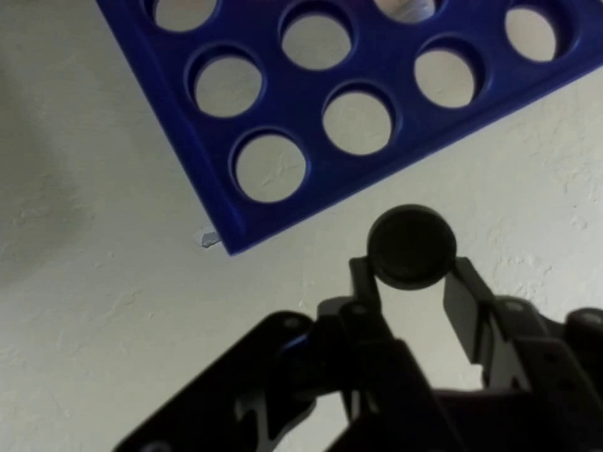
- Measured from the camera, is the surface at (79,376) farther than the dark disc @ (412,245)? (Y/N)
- Y
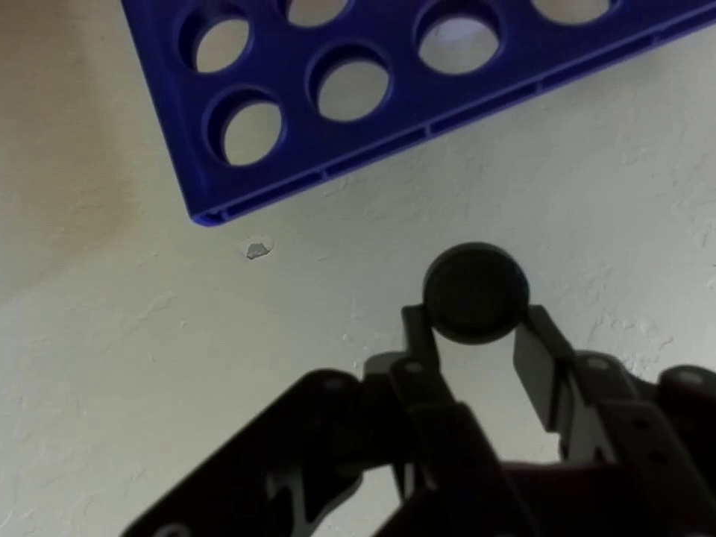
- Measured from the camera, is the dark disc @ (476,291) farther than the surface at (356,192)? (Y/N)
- N
